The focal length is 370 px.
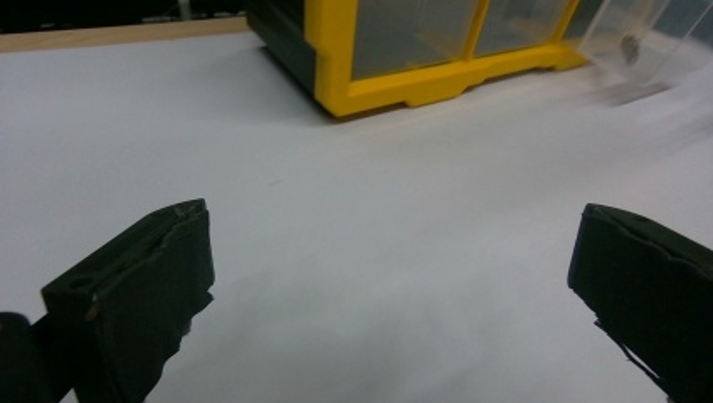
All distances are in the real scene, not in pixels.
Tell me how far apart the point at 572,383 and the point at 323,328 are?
0.104 metres

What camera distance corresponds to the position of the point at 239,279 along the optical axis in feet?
0.545

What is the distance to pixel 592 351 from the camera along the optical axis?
159 millimetres

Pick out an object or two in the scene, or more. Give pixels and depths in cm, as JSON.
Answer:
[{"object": "organiser", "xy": [404, 49], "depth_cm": 26.2}, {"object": "drawer", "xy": [631, 37], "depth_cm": 30.3}]

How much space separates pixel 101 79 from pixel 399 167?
232mm

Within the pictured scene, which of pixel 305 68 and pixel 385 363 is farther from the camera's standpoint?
pixel 305 68

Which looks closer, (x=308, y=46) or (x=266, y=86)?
(x=308, y=46)

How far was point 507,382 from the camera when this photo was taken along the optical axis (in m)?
0.146

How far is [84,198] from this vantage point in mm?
189

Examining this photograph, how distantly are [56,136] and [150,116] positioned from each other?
0.053 metres

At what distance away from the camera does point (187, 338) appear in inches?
5.70

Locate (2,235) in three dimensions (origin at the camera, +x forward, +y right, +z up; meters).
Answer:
(0.169, -0.164, -0.016)

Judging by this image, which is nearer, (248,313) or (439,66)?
(248,313)

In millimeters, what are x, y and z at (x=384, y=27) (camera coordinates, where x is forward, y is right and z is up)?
(241, 18, 115)

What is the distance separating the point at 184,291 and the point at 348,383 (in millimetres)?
87

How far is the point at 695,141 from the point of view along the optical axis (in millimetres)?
297

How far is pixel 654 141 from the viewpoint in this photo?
29.1 centimetres

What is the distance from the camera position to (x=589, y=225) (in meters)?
0.083
